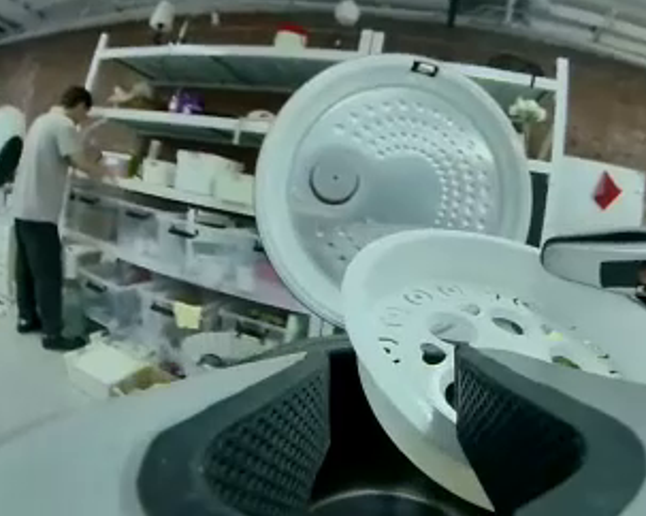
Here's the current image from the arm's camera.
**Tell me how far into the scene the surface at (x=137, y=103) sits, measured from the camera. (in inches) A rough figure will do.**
75 in

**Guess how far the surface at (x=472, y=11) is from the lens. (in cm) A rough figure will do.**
159 cm

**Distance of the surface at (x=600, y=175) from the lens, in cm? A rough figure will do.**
115 cm

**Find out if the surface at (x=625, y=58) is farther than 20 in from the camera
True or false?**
true

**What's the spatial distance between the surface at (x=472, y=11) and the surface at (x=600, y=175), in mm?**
1396 mm

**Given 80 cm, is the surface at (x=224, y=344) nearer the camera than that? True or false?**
false

